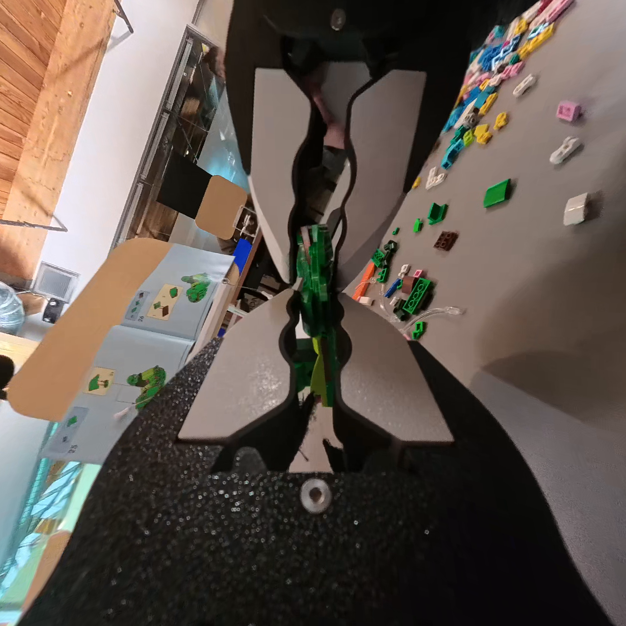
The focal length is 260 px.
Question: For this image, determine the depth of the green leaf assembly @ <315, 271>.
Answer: ~11.8 cm.

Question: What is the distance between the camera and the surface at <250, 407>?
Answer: ~7.0 cm.

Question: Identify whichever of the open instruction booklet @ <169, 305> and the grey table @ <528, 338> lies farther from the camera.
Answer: The open instruction booklet.

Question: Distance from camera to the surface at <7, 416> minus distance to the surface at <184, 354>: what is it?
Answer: ~299.7 cm.

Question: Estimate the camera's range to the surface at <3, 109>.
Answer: ~255.7 cm.

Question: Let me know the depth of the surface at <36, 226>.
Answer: ~272.2 cm.

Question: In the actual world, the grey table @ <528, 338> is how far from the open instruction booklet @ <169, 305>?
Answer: ~47.1 cm.

